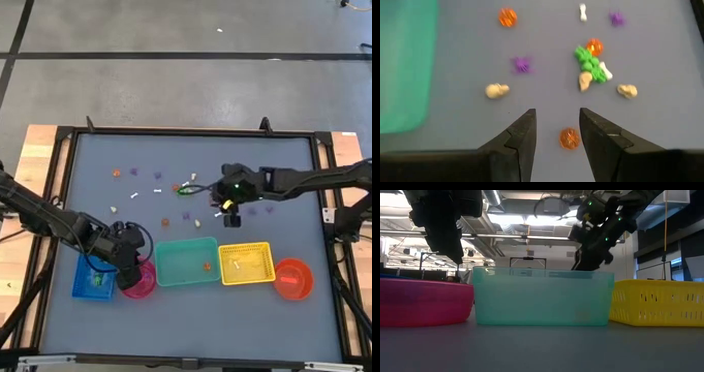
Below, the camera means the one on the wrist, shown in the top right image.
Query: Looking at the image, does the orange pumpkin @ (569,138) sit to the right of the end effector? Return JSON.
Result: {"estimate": true}
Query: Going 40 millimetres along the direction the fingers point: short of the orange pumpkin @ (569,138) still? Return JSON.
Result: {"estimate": true}
